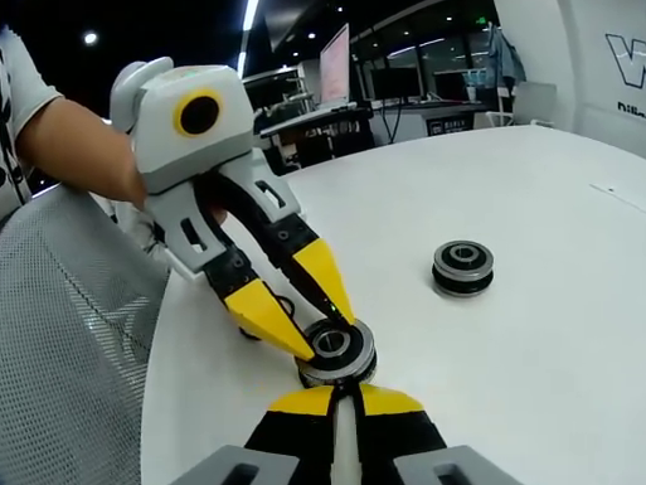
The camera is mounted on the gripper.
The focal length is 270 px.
1. Which is nearer to the camera, would you say: pixel (271, 218) or pixel (487, 449)?
Pixel (487, 449), by the look of it.
2. distance from camera to pixel (158, 192)?
123 millimeters.
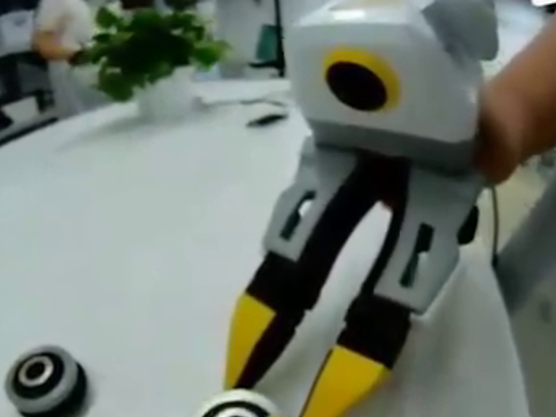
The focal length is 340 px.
3. Which is nearer to the camera, would you say: pixel (461, 332) or pixel (2, 119)?
Pixel (461, 332), by the look of it.
4. distance from camera to pixel (232, 23)?
4853 millimeters.
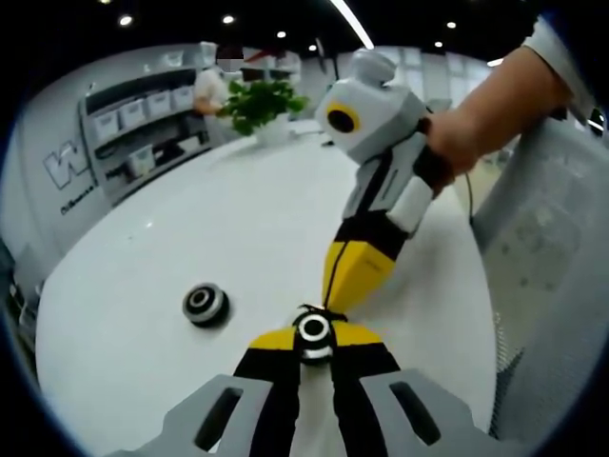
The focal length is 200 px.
5. Which is nearer to the camera, would you say: pixel (425, 87) or pixel (145, 317)?
Pixel (145, 317), by the look of it.
6. distance from camera to pixel (260, 245)?
232 millimeters.
